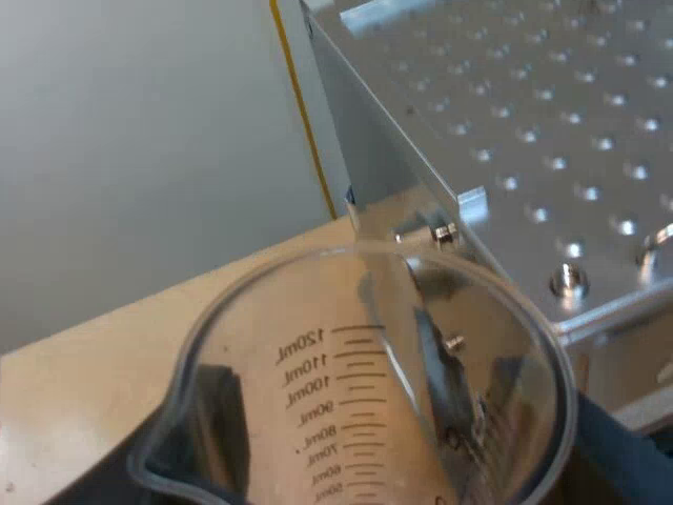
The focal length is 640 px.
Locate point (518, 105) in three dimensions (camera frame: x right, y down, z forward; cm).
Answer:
(6.9, -6.5, 25.5)

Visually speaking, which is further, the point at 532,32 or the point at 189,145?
the point at 189,145

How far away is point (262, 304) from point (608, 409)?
0.151 meters

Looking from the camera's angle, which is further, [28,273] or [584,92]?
[28,273]

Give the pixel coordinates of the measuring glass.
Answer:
[358,358]

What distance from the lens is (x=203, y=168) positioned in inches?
45.38

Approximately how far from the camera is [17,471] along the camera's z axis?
56.9 cm

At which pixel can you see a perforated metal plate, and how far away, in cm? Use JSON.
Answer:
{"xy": [547, 116], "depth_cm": 24.8}

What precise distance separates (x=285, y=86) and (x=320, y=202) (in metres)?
0.273

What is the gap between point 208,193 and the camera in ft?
3.909

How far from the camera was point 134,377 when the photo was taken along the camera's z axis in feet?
2.013

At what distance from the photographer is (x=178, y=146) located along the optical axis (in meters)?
1.106

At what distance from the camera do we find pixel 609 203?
210 mm

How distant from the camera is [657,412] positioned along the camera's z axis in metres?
0.226

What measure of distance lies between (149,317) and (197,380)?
0.590 meters

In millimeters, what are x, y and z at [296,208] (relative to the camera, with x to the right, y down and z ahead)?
(-99, -121, 1288)

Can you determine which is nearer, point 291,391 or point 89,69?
point 291,391

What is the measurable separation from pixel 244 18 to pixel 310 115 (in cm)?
21.0

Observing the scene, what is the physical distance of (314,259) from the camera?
10.9 cm
